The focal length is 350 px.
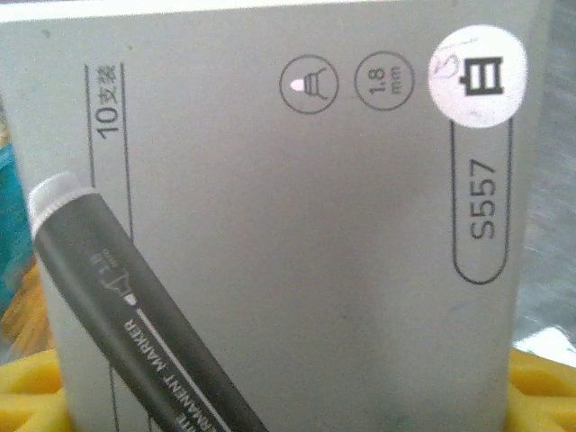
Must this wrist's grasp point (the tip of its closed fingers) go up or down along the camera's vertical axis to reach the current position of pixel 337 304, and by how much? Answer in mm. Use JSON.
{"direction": "up", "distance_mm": 21}

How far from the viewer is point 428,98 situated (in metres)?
0.049

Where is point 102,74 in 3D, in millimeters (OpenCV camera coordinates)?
(-27, -19, 49)

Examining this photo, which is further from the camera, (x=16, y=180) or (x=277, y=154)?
(x=16, y=180)

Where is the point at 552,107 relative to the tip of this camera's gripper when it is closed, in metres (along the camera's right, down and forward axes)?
(0.121, -0.084, 0.068)

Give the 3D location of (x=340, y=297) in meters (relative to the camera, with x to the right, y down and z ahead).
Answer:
(0.007, 0.013, 0.053)

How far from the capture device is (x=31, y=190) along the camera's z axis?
2.02 inches

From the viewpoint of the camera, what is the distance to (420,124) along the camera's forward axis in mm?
50

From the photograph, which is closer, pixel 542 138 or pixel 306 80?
pixel 306 80

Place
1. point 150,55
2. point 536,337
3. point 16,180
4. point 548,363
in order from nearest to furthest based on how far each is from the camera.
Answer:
point 150,55
point 548,363
point 536,337
point 16,180

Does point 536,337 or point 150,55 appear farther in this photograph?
point 536,337

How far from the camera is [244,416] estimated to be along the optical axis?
2.18 inches

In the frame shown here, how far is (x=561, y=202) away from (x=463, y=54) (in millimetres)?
151

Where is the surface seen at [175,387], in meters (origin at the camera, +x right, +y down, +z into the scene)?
(-0.018, 0.027, 0.054)

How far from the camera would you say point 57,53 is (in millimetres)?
48

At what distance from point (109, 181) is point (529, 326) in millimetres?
187

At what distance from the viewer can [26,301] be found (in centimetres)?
23.5

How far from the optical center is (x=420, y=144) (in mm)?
50

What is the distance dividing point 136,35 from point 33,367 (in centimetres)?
6.5

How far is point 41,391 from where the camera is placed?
6.6 centimetres

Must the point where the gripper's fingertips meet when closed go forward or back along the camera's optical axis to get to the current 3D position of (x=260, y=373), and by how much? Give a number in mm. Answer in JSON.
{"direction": "back", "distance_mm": 39}

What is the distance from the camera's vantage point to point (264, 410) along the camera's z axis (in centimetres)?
5.5

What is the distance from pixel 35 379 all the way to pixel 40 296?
20.4 centimetres

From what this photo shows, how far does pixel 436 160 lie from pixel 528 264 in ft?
0.486

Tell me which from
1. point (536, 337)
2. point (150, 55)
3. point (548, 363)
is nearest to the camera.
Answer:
point (150, 55)

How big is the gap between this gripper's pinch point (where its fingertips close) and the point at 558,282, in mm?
139

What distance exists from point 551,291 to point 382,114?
0.162m
